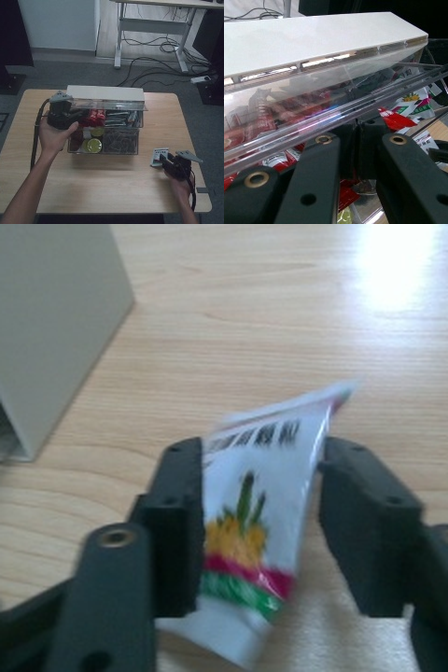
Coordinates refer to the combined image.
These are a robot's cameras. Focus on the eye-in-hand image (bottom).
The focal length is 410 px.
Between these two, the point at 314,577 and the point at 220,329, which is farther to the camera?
the point at 220,329

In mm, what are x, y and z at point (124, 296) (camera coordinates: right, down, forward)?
(-58, -89, 237)

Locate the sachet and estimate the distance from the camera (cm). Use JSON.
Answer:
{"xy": [252, 532], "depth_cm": 9.3}

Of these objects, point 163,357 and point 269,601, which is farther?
point 163,357

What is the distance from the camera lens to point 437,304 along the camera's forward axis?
7.83 inches

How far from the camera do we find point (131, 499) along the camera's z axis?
0.513ft

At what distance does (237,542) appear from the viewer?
0.311 feet

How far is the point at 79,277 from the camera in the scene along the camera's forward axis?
197 mm

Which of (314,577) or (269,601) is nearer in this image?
(269,601)

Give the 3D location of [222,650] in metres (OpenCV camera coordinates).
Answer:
(0.000, 0.044, 0.089)

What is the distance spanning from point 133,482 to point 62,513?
0.029 meters

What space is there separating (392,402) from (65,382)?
0.147m

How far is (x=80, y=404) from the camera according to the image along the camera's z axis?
197mm

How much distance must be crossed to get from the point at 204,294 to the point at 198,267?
3.4cm

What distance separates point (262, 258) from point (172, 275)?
5.9cm

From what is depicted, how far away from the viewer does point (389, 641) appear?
0.113 metres

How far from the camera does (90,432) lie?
18.3 centimetres

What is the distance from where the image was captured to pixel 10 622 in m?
0.059
